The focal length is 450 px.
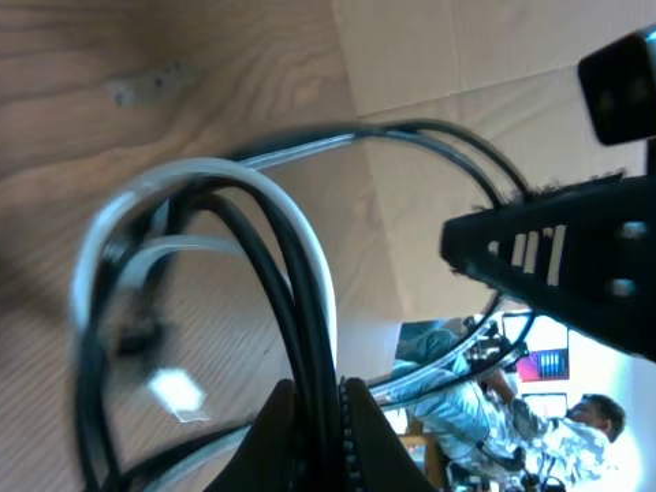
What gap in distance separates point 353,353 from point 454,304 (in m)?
0.37

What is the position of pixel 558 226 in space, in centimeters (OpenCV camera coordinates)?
(8.4, -0.7, 16.3)

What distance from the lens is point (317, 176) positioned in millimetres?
520

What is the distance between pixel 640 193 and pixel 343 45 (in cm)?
63.6

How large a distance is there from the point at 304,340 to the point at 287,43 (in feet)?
1.55

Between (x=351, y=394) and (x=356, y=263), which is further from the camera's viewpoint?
(x=356, y=263)

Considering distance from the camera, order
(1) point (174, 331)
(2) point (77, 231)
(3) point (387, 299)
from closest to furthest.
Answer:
(2) point (77, 231) → (1) point (174, 331) → (3) point (387, 299)

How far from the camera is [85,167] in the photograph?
8.26 inches

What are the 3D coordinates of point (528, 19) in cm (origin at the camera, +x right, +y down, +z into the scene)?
(28.7, -32.5, 63.7)

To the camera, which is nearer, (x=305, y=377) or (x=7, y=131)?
(x=305, y=377)

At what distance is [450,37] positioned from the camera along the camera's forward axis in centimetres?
67.1

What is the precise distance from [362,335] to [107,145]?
44.7 centimetres

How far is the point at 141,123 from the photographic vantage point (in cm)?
25.0

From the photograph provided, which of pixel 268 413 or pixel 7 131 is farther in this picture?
pixel 7 131

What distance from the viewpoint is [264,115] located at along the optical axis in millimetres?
404

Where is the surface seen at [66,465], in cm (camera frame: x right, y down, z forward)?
(-10.9, 9.1, 18.1)

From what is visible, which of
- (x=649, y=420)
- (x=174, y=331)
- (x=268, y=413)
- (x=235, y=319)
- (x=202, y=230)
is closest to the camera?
(x=268, y=413)

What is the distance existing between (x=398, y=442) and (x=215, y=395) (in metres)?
0.24

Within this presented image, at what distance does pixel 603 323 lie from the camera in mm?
157

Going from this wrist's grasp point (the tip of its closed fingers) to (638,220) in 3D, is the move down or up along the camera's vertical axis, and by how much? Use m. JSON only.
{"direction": "up", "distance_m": 0.043}

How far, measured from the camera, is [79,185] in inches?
8.08

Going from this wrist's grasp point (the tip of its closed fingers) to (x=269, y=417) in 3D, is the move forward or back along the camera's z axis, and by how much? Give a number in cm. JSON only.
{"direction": "back", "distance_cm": 2.2}

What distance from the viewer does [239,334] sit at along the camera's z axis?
12.55 inches

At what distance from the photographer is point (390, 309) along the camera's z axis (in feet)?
2.60

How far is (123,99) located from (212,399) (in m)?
0.18

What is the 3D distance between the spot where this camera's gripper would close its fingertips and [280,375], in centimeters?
28.7

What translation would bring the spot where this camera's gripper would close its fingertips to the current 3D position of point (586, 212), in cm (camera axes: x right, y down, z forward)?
(9.4, -4.6, 6.3)
